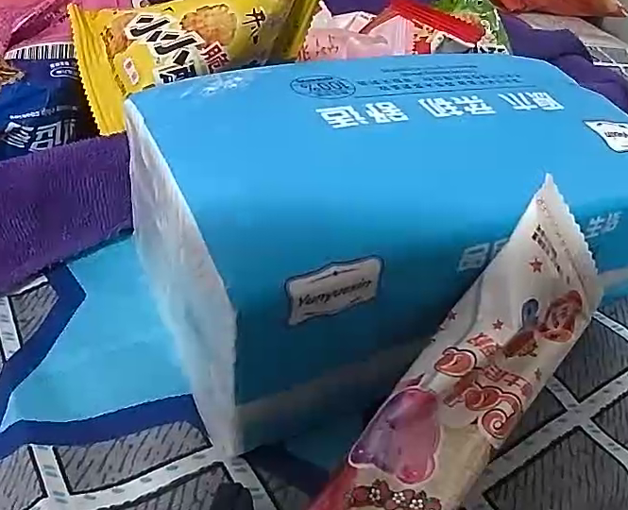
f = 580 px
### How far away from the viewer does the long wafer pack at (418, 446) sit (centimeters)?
Approximately 9.7 cm.

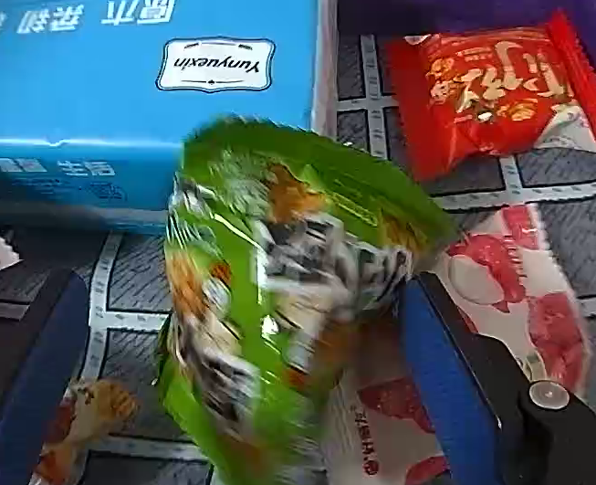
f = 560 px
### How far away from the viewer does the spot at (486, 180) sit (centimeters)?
Approximately 17.1 cm.

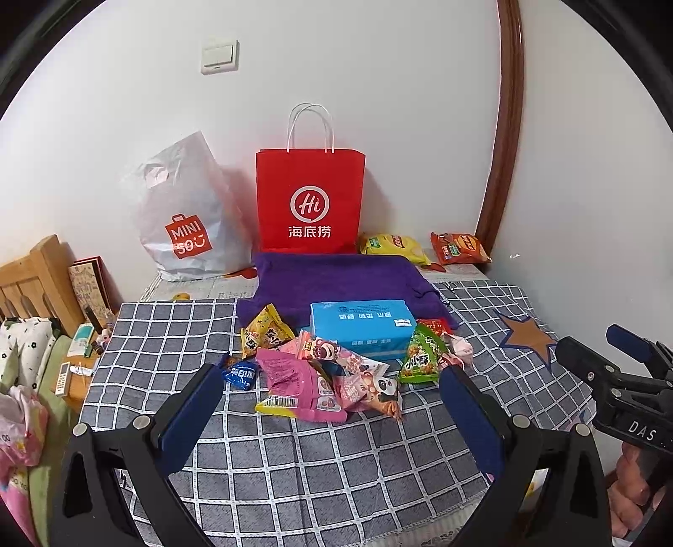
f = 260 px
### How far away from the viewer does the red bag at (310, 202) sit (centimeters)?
Approximately 53.8 cm.

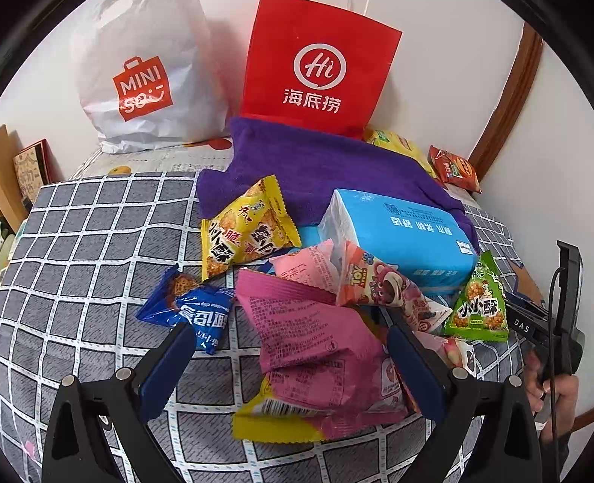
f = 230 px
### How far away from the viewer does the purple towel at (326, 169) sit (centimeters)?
Approximately 33.4 cm.

